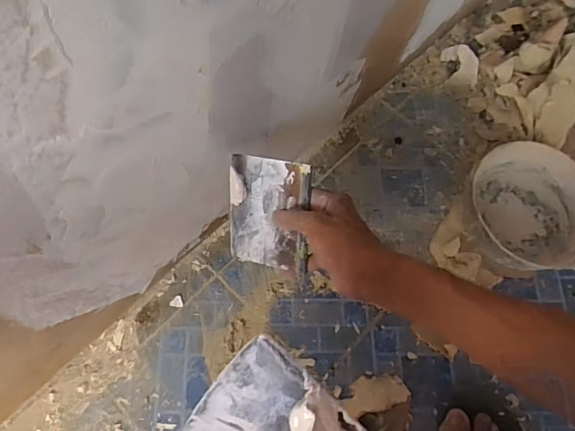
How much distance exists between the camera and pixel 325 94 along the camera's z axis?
58.8 centimetres

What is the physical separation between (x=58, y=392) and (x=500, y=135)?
2.465ft

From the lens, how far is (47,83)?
0.242 metres

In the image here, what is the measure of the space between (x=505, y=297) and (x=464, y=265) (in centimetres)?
34.6

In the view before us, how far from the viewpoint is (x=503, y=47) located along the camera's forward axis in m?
0.822

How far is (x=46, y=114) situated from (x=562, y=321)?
34.2 centimetres

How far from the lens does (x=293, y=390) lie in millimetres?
191

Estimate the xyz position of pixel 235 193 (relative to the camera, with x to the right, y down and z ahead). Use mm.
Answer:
(-54, -24, 465)

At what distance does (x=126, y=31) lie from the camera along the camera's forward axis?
25.9cm

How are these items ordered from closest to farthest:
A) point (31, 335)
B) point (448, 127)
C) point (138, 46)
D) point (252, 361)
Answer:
point (252, 361)
point (138, 46)
point (31, 335)
point (448, 127)

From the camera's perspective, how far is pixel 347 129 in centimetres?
73.4

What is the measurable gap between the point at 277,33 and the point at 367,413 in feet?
1.525

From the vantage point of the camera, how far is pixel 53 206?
32.1 centimetres

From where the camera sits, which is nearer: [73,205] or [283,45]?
[73,205]

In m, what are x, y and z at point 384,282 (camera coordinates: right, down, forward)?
(0.079, 0.054, 0.366)

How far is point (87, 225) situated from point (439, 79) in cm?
64.9

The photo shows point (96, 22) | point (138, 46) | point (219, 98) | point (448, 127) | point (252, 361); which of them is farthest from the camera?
point (448, 127)

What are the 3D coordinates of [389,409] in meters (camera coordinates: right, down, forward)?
(0.130, 0.248, 0.574)

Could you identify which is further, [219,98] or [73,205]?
[219,98]

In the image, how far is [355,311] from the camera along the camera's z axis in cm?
62.1

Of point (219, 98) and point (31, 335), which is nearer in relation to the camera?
point (219, 98)

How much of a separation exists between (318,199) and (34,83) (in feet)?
0.855

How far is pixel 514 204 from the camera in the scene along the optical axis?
2.242 ft
